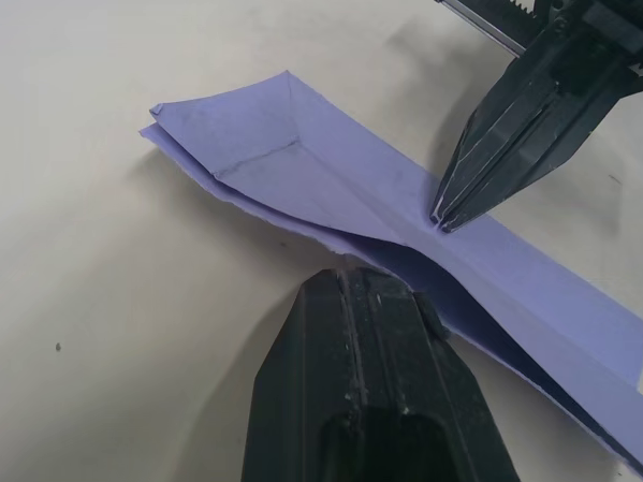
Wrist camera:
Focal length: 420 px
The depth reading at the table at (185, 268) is 10 centimetres.
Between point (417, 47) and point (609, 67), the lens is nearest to point (609, 67).
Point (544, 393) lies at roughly 8 centimetres from the camera.
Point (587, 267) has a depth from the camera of 13 centimetres.
